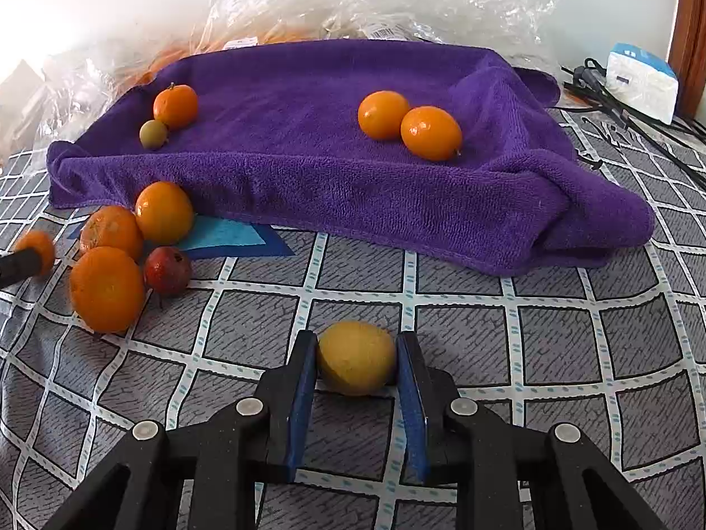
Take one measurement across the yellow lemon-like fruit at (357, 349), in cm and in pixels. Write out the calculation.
Physical size ≈ 2.5 cm
Edges: (357, 320), (357, 396)
Size in the image = 396 - 320 = 76 px
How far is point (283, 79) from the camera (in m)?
0.298
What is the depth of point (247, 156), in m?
0.152
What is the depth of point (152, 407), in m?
0.111
